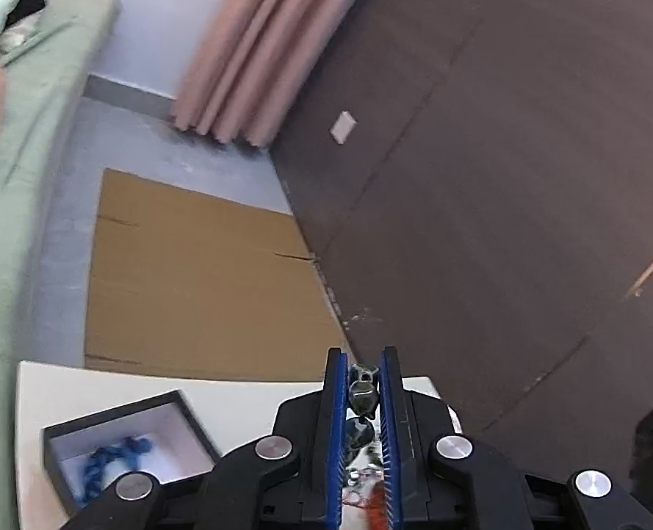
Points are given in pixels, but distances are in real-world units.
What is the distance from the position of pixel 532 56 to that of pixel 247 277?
0.937 m

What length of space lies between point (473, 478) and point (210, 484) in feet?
0.150

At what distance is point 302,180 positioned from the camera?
161.1 centimetres

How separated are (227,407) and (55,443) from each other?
0.167 meters

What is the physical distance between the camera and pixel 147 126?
1575 mm

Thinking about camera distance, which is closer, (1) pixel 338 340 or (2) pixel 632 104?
(2) pixel 632 104

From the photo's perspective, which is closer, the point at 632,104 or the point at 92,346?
the point at 632,104

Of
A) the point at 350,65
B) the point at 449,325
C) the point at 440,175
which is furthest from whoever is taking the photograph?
the point at 350,65

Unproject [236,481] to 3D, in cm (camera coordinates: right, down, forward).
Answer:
(-1.6, 3.8, 7.2)

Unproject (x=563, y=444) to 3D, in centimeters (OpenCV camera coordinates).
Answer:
(42.5, 33.3, 69.6)

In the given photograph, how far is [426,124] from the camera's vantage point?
114.1 centimetres

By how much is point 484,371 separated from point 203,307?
26.30 inches

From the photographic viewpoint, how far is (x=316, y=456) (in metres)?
0.082

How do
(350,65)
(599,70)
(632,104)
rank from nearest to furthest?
(632,104) → (599,70) → (350,65)

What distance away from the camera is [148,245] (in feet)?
3.717

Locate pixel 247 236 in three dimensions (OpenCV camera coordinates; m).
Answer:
(-0.244, -0.087, 1.390)

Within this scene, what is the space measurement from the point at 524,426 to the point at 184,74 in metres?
1.619

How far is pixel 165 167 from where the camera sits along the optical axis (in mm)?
1446

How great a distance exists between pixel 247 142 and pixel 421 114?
964mm

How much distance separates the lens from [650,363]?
0.596 meters

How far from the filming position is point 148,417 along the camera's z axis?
0.285m

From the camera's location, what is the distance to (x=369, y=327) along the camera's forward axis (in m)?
1.192
